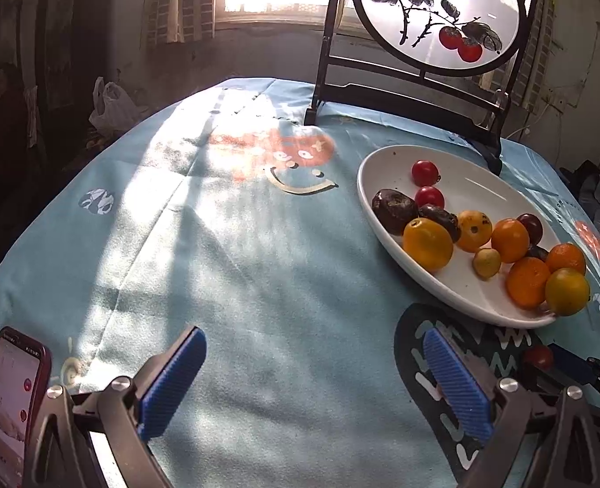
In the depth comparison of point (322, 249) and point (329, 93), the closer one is point (322, 249).
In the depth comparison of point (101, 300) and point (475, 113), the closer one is point (101, 300).
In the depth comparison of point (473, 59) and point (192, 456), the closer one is point (192, 456).
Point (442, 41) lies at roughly 12.3 inches from the camera.
